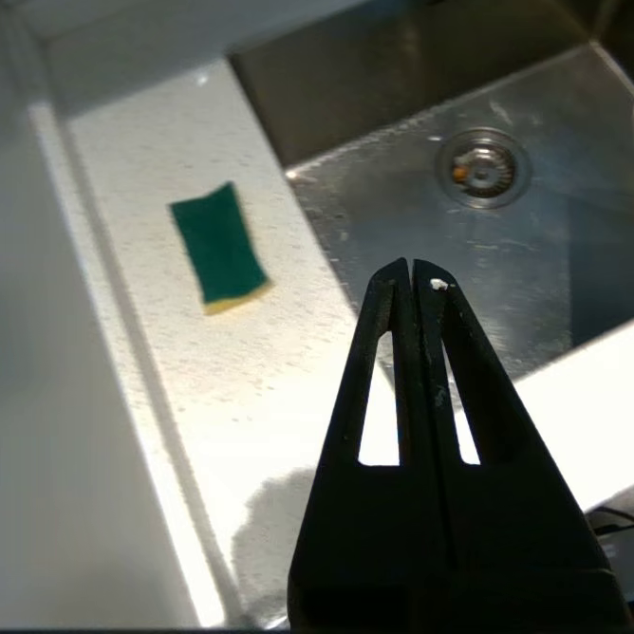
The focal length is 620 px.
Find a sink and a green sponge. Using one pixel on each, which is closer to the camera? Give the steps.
Sink: pixel (362, 74), depth ≈ 70.2 cm
Green sponge: pixel (220, 245), depth ≈ 47.8 cm
Compare the depths: 47.8 < 70.2
Closer to the camera: green sponge
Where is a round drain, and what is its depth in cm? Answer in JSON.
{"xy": [482, 168], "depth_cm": 79.4}
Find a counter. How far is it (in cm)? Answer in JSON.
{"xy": [208, 379], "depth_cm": 46.1}
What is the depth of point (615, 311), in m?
0.71
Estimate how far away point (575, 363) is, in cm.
45.2
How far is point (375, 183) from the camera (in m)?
0.79
